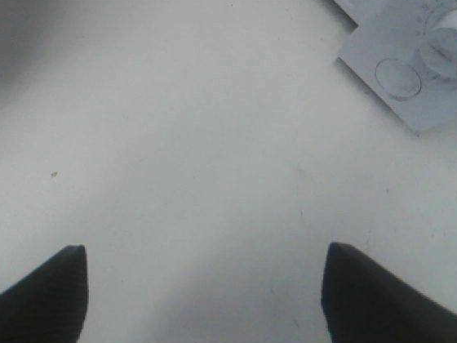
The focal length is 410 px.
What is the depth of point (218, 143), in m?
0.322
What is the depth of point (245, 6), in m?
0.350
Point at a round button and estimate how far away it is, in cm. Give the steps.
Position in the image: (397, 77)
Endpoints: (382, 61), (414, 95)
Size in the image = √((414 - 382)² + (95 - 61)²) = 47 px
Actual size ≈ 3.5 cm
Depth = focal length · actual size / size in the image = 410 · 3.5 / 47 = 30.5 cm
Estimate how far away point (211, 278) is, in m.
0.300
